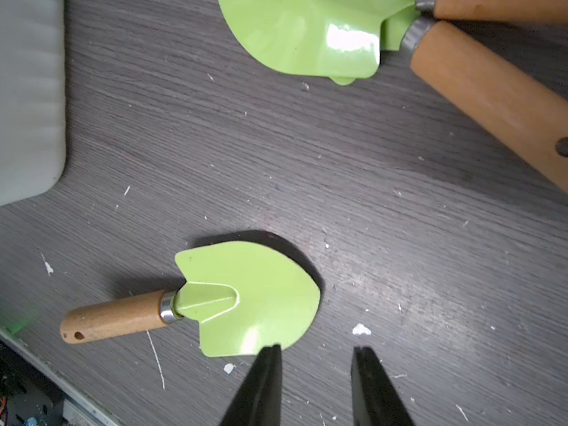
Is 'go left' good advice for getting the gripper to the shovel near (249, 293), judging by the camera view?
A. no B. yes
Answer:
B.
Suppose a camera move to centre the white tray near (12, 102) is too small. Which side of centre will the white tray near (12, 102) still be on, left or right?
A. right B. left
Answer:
B.
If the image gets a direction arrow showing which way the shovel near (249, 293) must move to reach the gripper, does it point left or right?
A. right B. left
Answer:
A.
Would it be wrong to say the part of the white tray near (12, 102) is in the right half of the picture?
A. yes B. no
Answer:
A.
